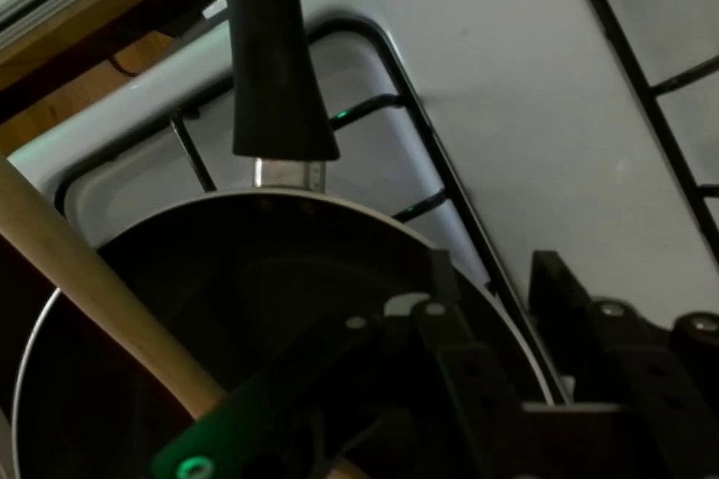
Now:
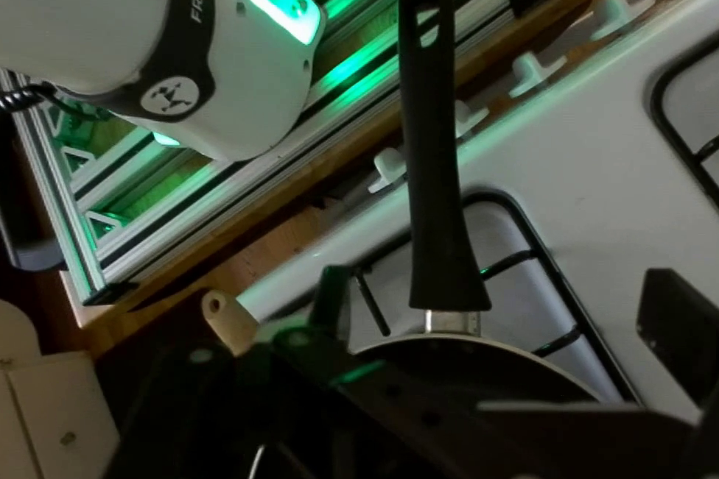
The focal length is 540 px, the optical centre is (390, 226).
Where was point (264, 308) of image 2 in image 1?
[53, 162]
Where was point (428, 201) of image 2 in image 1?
[254, 1]
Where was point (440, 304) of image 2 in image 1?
[272, 151]
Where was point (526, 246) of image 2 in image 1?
[392, 90]
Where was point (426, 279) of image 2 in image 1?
[254, 117]
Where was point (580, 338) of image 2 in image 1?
[446, 202]
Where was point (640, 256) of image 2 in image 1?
[525, 111]
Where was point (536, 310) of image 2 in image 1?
[400, 171]
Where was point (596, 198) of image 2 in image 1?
[481, 33]
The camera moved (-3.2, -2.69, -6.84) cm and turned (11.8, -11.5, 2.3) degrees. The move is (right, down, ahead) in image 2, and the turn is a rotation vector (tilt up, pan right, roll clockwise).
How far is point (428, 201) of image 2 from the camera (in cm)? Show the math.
In image 1: (254, 1)
Lens distortion: small
Without the rotation = (254, 1) rotated by (-11.8, 11.5, -2.3) degrees = (364, 131)
Shift in y = 131 − 201 = -70 px
Pixels from centre = 131 − 226 = -95 px
Depth = (focal length × move down − pixels from centre × move ahead) ÷ shift = (540 × (-2.69) − (-95) × (-6.84)) ÷ (-70) = (-1452.6 − 649.8) ÷ (-70) = -2102.4 ÷ (-70) = 30.0 cm
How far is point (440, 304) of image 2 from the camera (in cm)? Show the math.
In image 1: (272, 151)
Lens distortion: small
Without the rotation = (272, 151) rotated by (-11.8, 11.5, -2.3) degrees = (382, 266)
Shift in x = 382 − 440 = -58 px
Pixels from centre = 382 − 390 = -8 px
Depth = (focal length × move right − pixels from centre × move ahead) ÷ shift = (540 × (-3.2) − (-8) × (-6.84)) ÷ (-58) = (-1728 − 54.72) ÷ (-58) = -1782.72 ÷ (-58) = 30.7 cm
